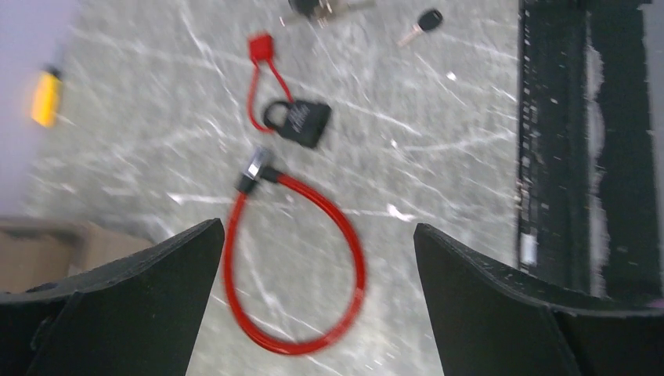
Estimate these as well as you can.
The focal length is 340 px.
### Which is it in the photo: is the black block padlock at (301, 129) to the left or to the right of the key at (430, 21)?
left

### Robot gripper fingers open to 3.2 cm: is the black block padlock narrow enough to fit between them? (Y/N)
N

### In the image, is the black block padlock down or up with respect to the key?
down

